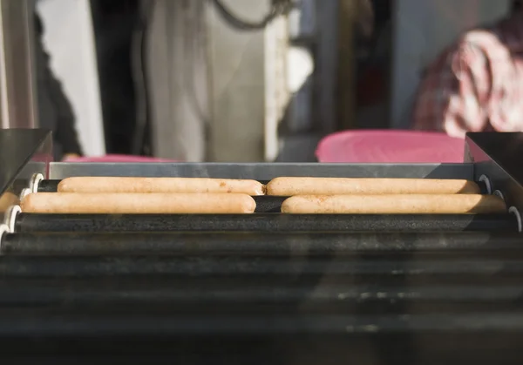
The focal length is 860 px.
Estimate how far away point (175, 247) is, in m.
0.678
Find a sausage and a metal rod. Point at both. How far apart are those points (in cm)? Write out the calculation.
Sausage: at (137, 203), depth ≈ 74.6 cm
Metal rod: at (264, 224), depth ≈ 71.0 cm
Gap in the image plane ≈ 11.1 cm
Depth gap = 74.6 - 71.0 = 3.6 cm
Total distance = sqrt(gap in the image plane^2 + depth gap^2) = sqrt(11.1^2 + 3.6^2) = 11.7 cm
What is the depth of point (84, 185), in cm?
77.8
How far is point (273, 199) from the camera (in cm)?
77.1
